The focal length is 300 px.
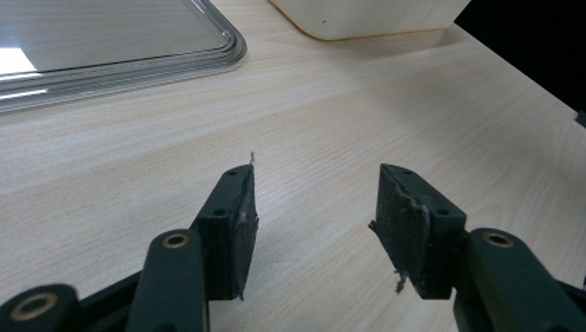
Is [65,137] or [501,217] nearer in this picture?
[65,137]

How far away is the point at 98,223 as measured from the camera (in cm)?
11.1

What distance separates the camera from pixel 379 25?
28.6 cm

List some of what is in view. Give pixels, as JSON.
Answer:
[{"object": "clear tray", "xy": [104, 56]}]

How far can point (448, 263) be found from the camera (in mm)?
72

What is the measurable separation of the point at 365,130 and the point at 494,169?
4.54 inches

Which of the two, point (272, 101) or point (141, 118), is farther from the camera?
point (272, 101)

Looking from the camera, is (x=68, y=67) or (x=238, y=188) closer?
(x=238, y=188)

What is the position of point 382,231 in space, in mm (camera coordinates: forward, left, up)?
(103, -30, -22)

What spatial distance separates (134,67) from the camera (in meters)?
0.164

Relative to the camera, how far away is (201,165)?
0.468ft

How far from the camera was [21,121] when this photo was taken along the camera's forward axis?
12.5 centimetres

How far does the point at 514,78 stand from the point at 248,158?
408 millimetres

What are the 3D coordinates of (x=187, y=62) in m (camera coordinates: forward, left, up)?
(0.181, 0.064, 0.063)

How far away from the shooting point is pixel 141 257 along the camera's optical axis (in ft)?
0.359

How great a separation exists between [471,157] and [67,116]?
0.263m

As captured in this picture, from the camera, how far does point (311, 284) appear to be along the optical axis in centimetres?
12.6

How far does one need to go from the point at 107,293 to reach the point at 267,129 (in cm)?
12.4
